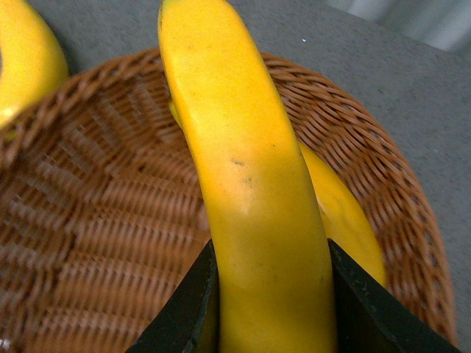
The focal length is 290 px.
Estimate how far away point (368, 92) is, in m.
0.31
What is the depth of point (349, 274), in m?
0.08
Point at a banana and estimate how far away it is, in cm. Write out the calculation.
Position in the image: (243, 169)
Edge pixels: (201, 186), (306, 165)
Apparent size = sqrt((306 - 201)**2 + (186 - 165)**2) = 107 px
Actual size ~ 3.1 cm
Depth = focal length * actual size / apparent size = 290 * 3.1 / 107 = 8.4 cm
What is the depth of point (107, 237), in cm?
19.5
